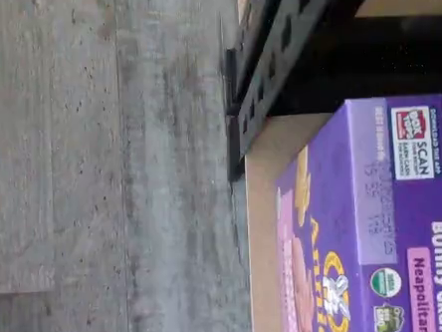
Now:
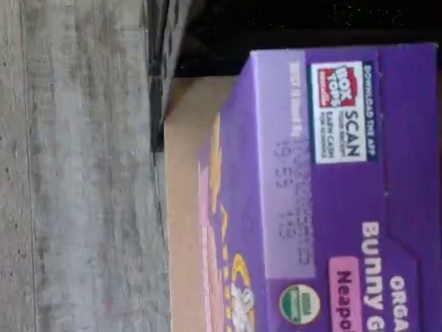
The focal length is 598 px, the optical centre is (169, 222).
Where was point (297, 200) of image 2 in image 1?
[382, 207]
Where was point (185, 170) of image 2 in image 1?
[264, 196]
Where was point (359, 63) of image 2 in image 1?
[427, 107]
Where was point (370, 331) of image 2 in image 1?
[439, 302]
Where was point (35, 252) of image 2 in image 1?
[128, 269]
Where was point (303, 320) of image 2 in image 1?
[388, 294]
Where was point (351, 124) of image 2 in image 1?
[422, 151]
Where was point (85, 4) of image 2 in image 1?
[171, 56]
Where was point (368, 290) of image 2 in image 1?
[437, 272]
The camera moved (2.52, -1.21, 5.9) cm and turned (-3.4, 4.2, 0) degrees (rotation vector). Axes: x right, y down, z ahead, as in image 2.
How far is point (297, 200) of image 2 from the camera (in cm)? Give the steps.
In image 1: (382, 207)
Lens distortion: small
Without the rotation = (382, 207) rotated by (3.4, -4.2, 0) degrees = (334, 172)
Disparity in x = 334 − 297 = 37 px
Pixels from centre = 334 − 169 = 165 px
Depth = (focal length × move right − pixels from centre × move ahead) / disparity = (598 × 2.52 − 165 × 5.9) / 37 = (1506.96 − 973.5) / 37 = 533.46 / 37 = 14.4 cm
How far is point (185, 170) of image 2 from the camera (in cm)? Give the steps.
In image 1: (264, 196)
Lens distortion: small
Without the rotation = (264, 196) rotated by (3.4, -4.2, 0) degrees = (220, 161)
Disparity in x = 220 − 185 = 35 px
Pixels from centre = 220 − 169 = 51 px
Depth = (focal length × move right − pixels from centre × move ahead) / disparity = (598 × 2.52 − 51 × 5.9) / 35 = (1506.96 − 300.9) / 35 = 1206.06 / 35 = 34.5 cm
